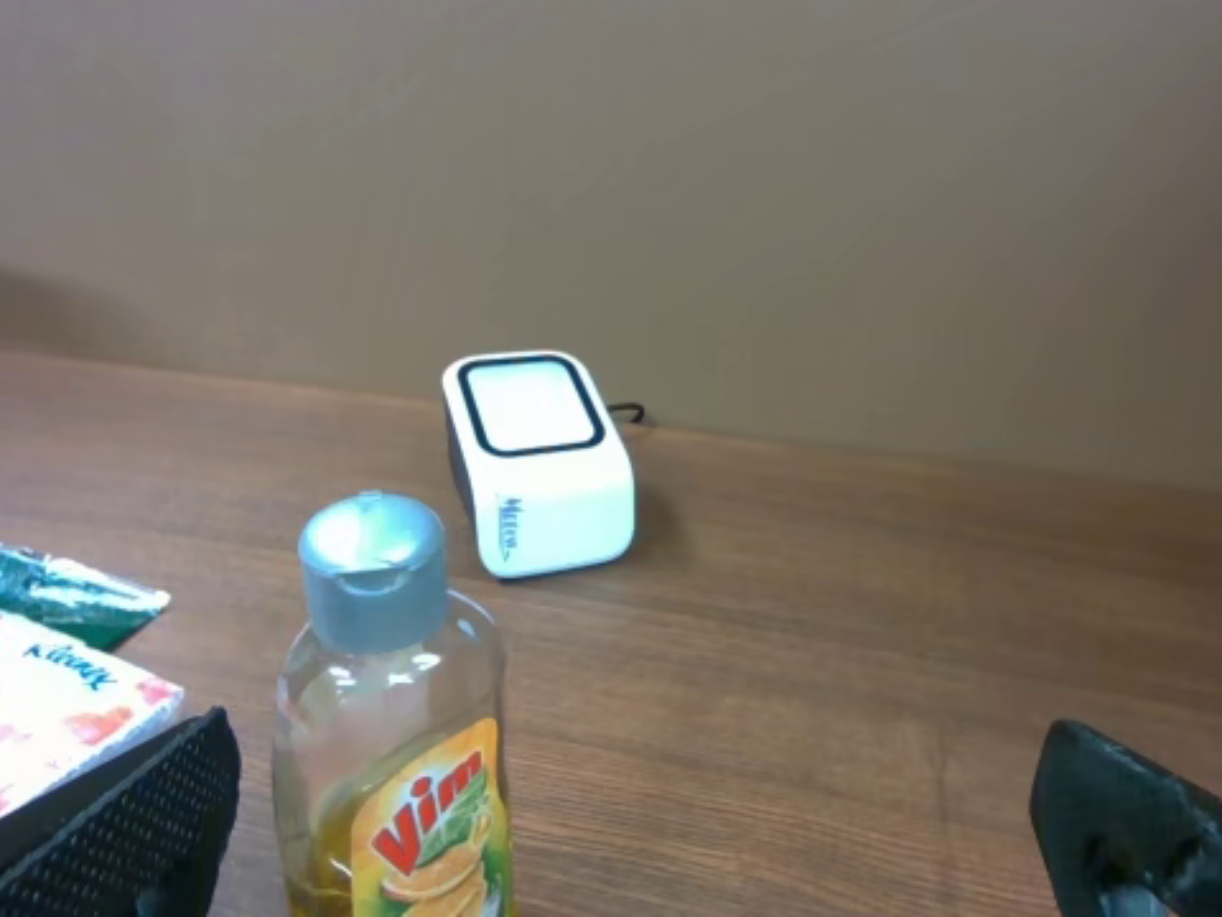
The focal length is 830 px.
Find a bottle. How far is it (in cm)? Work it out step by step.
Position in the image: (385, 752)
Opposite edges: (277, 710), (499, 701)
Size in pixels = sqrt((499 - 277)**2 + (710 - 701)**2) = 222 px
Physical size ~ 5.2 cm
Distance from the camera = focal length * physical size / size in pixels = 830 * 5.2 / 222 = 19.4 cm
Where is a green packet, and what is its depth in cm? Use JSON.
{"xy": [87, 602], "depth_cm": 40.4}
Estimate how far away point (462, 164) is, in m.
0.583
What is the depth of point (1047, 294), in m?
0.549
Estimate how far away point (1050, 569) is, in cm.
48.4
